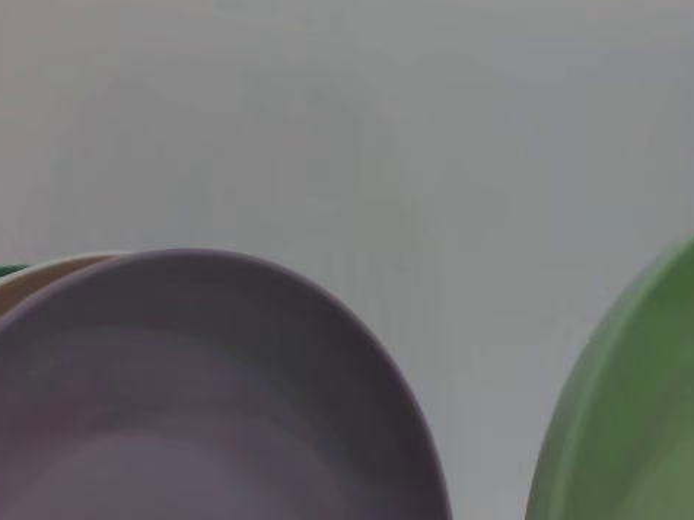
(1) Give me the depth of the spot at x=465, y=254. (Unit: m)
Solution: 0.538 metres.
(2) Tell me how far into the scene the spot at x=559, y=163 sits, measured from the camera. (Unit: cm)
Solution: 55.8 centimetres.
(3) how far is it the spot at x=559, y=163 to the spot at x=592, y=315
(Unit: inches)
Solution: 4.0 inches.
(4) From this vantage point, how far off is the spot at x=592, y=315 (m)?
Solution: 0.585 metres.
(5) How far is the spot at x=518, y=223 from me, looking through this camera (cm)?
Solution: 55.1 centimetres.
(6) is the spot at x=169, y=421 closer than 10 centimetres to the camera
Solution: No.
